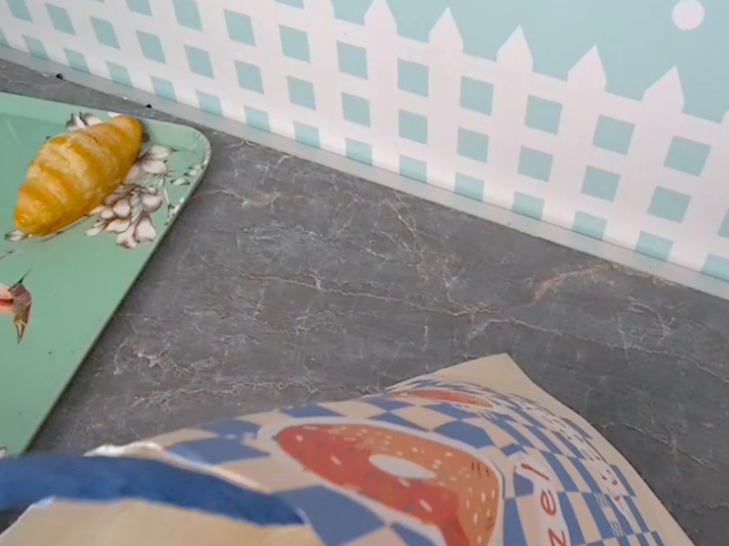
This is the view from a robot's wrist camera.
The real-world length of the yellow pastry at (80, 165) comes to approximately 14 cm.
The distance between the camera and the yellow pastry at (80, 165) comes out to 58 cm.
